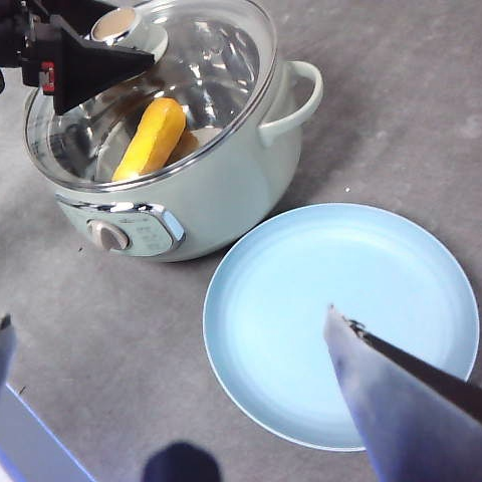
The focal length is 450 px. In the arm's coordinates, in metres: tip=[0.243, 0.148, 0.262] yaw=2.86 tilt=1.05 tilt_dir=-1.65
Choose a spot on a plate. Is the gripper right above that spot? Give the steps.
Plate: pixel (364, 260)
Going straight down, the gripper lands at: (282, 477)
Gap right in the image: about 0.091 m
Gap up in the image: about 0.157 m
Image right, in the arm's axes = (cos(yaw), sin(yaw)) = (cos(2.86), sin(2.86)) = (-0.961, 0.278)
Image up, in the arm's axes = (-sin(yaw), cos(yaw)) = (-0.278, -0.961)
Move = gap right * image right + gap up * image up = 0.091 * (-0.961, 0.278) + 0.157 * (-0.278, -0.961) = (-0.131, -0.126) m
New position = tip + move = (0.243, 0.148) + (-0.131, -0.126) = (0.112, 0.022) m
Length of the move = sqrt((-0.131)^2 + (-0.126)^2) = 0.182 m
Lined up (within 0.02 m)? 0.182 >= 0.02, so no
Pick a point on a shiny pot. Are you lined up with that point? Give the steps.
Shiny pot: pixel (177, 213)
Going straight down, the gripper lands at: (282, 477)
Gap right in the image: about -0.048 m
Gap up in the image: about 0.176 m
Image right, in the arm's axes = (cos(yaw), sin(yaw)) = (cos(2.86), sin(2.86)) = (-0.961, 0.278)
Image up, in the arm's axes = (-sin(yaw), cos(yaw)) = (-0.278, -0.961)
Move = gap right * image right + gap up * image up = -0.048 * (-0.961, 0.278) + 0.176 * (-0.278, -0.961) = (-0.003, -0.182) m
New position = tip + move = (0.243, 0.148) + (-0.003, -0.182) = (0.240, -0.034) m
Length of the move = sqrt((-0.003)^2 + (-0.182)^2) = 0.182 m
Lined up (within 0.02 m)? 0.182 >= 0.02, so no
